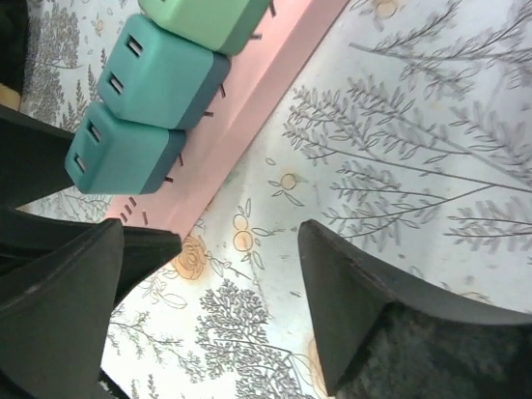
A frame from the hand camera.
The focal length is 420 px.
(1) Seen through the back of a slide of this image, which side holds the turquoise plug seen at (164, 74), right or left?
A. right B. left
Solution: A
(2) If you covered the left half of this photo with your hand, would most of the turquoise plug still be visible?
A. no B. yes
Solution: A
